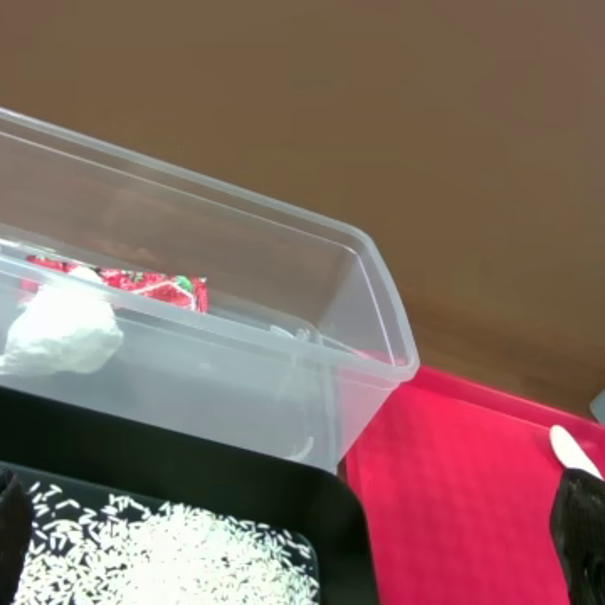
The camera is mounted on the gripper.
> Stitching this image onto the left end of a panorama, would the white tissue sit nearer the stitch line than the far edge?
no
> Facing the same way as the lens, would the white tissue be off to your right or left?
left
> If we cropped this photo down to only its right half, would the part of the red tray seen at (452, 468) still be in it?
yes
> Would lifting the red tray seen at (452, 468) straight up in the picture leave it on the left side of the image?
no
